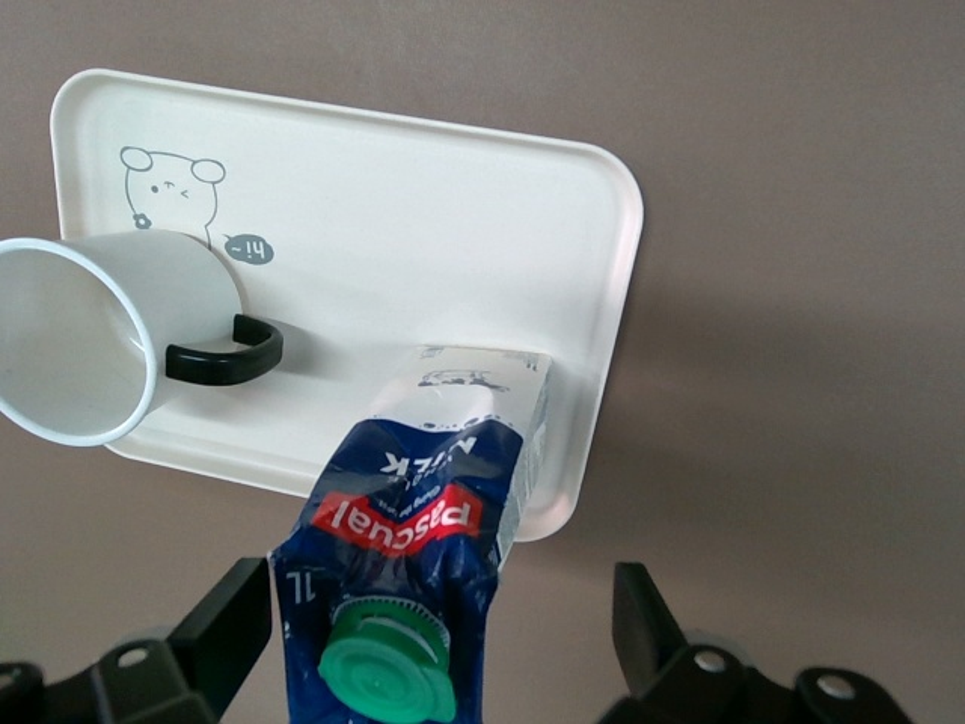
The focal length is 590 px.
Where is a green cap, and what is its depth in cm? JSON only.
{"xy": [383, 664], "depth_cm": 13.8}
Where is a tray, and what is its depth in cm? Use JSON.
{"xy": [383, 234], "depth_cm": 30.3}
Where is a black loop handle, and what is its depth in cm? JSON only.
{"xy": [189, 365], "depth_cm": 25.4}
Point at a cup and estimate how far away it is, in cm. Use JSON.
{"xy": [109, 315], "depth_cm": 32.2}
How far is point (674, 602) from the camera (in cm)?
35.1
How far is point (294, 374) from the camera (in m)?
0.34
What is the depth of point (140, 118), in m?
0.30
